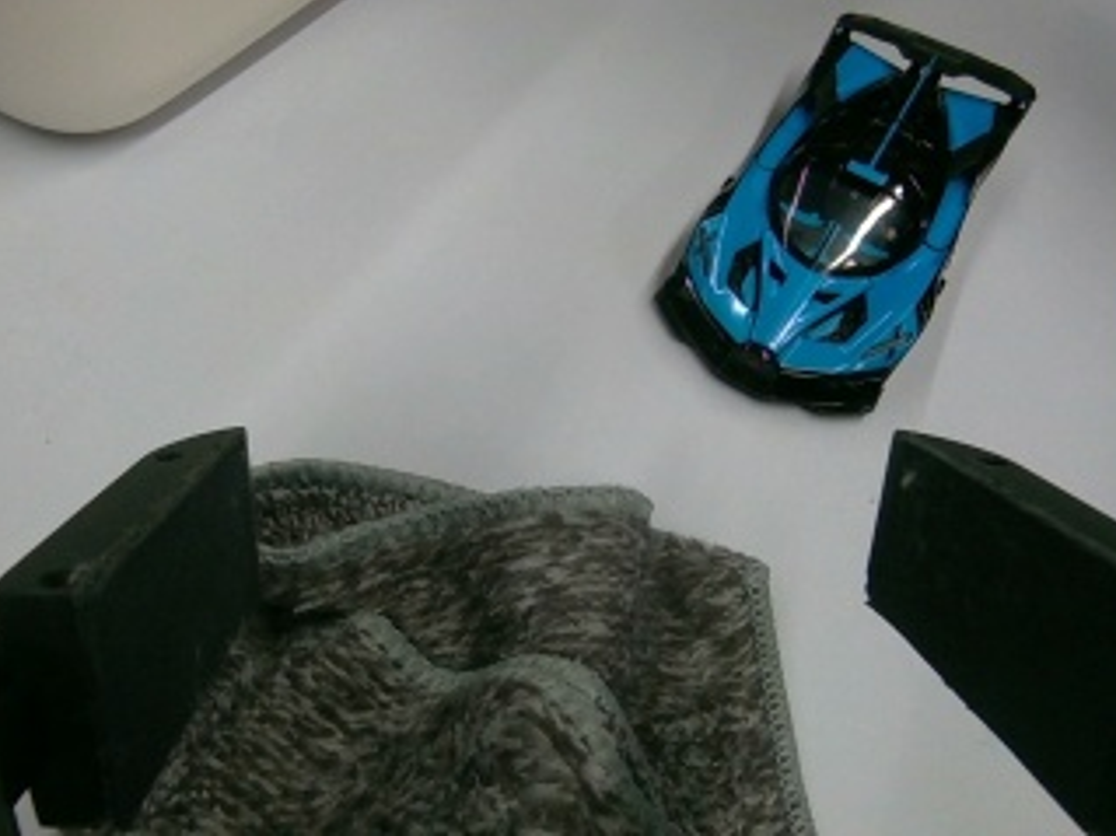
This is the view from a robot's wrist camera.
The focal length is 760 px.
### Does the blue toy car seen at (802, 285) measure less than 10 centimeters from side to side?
Yes

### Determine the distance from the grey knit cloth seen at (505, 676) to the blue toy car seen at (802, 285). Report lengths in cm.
Looks like 14.0 centimeters.

